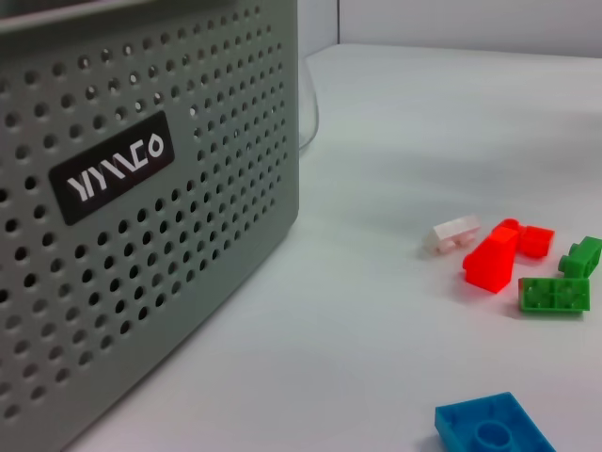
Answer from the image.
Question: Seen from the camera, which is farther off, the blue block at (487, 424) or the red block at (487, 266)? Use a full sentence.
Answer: Comparing the red block at (487, 266) and the blue block at (487, 424), the more distant object is the red block.

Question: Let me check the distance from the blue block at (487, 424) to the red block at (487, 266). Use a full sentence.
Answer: A string stretched from the blue block at (487, 424) to the red block at (487, 266) would measure 10.7 cm.

